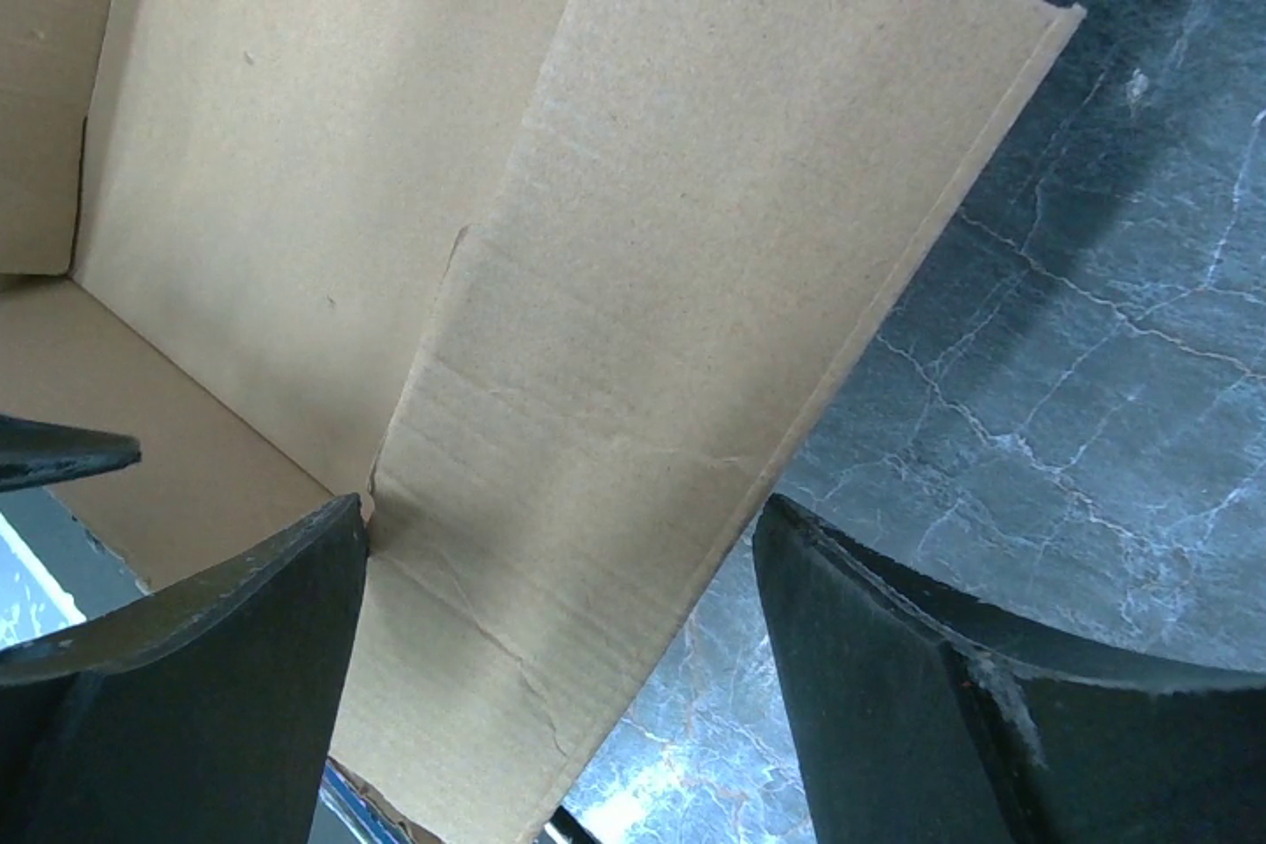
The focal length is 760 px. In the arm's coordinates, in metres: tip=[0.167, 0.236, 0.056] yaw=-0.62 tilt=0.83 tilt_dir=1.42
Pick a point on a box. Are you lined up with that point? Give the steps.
Box: at (475, 254)
Going straight down, the gripper lands at: (559, 509)
Error right in the picture ~ -0.005 m
Error up in the picture ~ 0.048 m
Picture right, in the arm's axes = (cos(yaw), sin(yaw)) = (cos(-0.62), sin(-0.62)) = (0.814, -0.581)
Picture up, in the arm's axes = (-sin(yaw), cos(yaw)) = (0.581, 0.814)
Move = error right * picture right + error up * picture up = -0.005 * (0.814, -0.581) + 0.048 * (0.581, 0.814) = (0.024, 0.042) m
Goal = tip + move = (0.167, 0.236) + (0.024, 0.042) = (0.191, 0.278) m
Length of the move = sqrt(0.024**2 + 0.042**2) = 0.048 m
Lined up (within 0.02 m)? 0.048 >= 0.02, so no
